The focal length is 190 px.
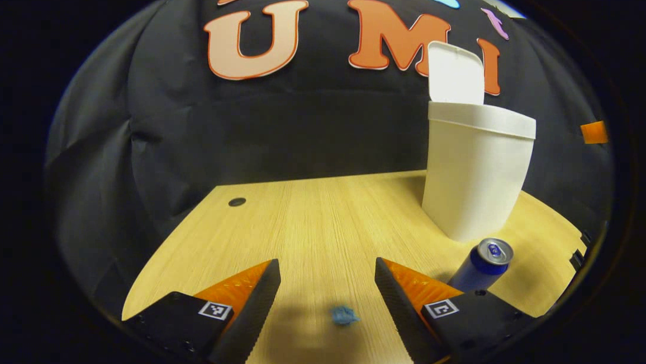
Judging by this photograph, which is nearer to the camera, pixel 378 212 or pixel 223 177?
pixel 378 212

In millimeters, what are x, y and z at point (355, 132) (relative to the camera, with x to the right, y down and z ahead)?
(107, -186, 598)

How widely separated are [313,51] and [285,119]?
26.0 centimetres

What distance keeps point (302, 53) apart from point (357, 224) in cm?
55.7

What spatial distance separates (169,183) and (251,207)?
341mm

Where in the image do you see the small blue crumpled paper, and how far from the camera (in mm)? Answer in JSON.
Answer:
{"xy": [344, 315], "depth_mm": 198}

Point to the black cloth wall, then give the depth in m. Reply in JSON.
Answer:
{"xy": [183, 129], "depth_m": 0.493}

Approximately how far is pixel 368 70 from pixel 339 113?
0.188 m

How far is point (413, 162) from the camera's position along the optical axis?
0.684m

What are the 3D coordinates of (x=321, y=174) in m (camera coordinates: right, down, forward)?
(-0.004, -0.031, 0.663)

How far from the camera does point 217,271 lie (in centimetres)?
27.9

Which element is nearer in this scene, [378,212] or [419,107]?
[378,212]

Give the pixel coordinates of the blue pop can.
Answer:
(483,265)

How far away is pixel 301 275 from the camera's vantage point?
283 millimetres

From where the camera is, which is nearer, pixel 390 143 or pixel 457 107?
pixel 457 107

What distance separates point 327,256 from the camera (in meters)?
0.326

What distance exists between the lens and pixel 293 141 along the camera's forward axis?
0.593 metres

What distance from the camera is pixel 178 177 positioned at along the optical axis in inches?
20.85

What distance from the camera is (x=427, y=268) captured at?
26.4 cm

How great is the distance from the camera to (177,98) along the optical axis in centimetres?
42.8
